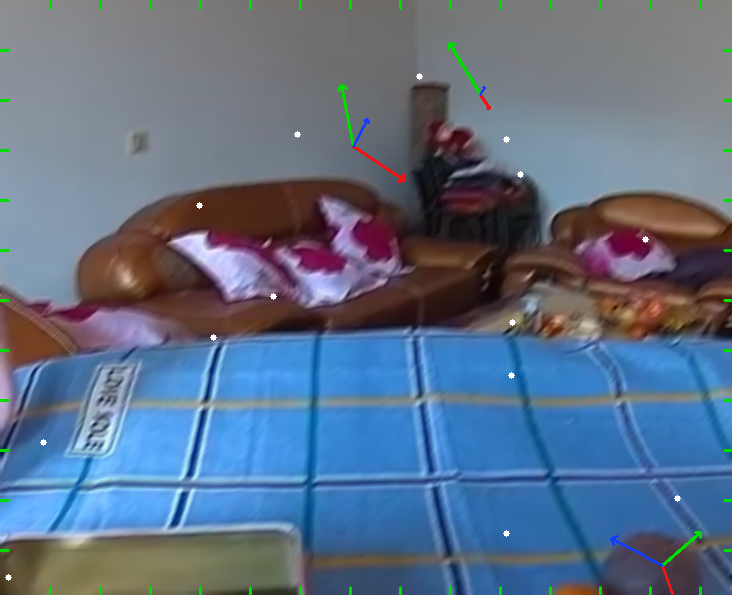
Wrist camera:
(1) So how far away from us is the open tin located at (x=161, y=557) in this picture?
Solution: 27.4 cm
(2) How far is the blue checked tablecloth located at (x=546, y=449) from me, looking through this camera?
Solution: 42.3 cm
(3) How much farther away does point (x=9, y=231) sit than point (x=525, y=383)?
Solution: 177.2 cm
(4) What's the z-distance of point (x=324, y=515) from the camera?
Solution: 36.4 cm
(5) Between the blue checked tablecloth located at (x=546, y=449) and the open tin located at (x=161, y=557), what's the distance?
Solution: 26.5 cm
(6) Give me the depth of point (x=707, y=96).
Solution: 372.4 cm
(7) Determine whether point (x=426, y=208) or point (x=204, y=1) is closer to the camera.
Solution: point (x=204, y=1)
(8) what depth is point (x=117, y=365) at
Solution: 49.1 cm
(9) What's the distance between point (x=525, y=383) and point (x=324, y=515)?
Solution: 19.7 cm
